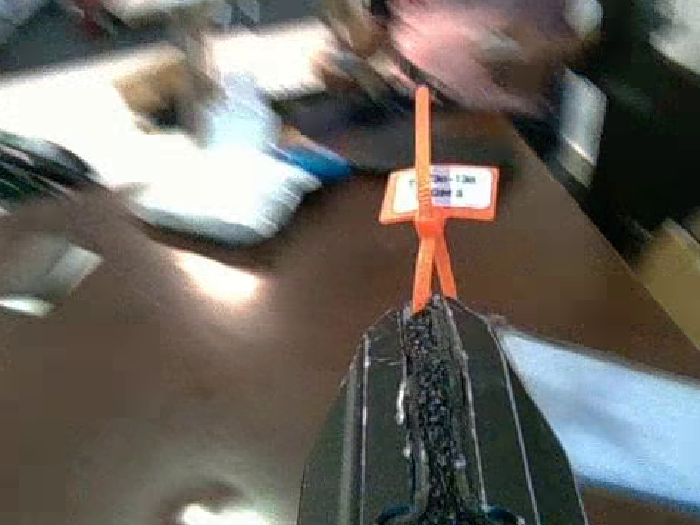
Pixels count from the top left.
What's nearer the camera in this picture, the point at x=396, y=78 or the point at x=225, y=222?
the point at x=225, y=222
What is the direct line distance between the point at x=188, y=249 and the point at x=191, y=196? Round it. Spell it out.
five centimetres
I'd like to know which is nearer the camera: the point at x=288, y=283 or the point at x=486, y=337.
the point at x=486, y=337
